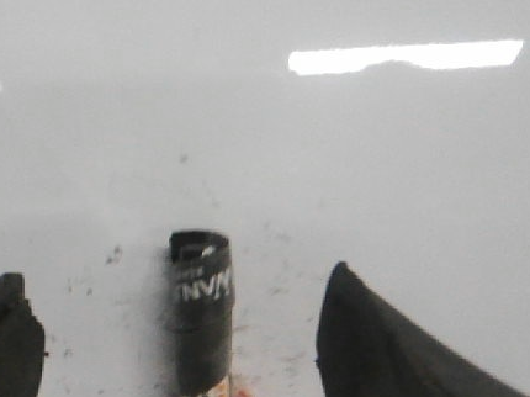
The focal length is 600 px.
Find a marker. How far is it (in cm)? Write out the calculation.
Location: (202, 292)
Edges: (176, 367), (229, 366)
Apparent span = √((229 − 176)² + (367 − 366)²) = 53 px
Physical span ≈ 1.7 cm
Depth = focal length × physical span / apparent span = 600 × 1.7 / 53 = 19.2 cm
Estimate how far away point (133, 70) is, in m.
0.201
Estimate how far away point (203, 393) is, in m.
0.193
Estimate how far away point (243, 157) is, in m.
0.203
